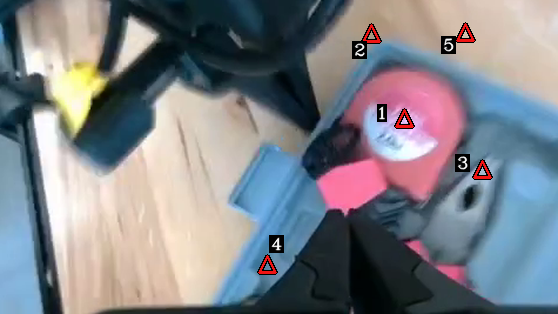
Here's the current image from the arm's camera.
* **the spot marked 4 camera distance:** 19.6 centimeters.
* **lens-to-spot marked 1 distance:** 17.6 centimeters.
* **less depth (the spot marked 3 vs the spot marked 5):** The spot marked 3.
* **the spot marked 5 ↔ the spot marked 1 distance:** 6.3 centimeters.
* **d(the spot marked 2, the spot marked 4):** 13.9 centimeters.
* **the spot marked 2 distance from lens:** 21.3 centimeters.
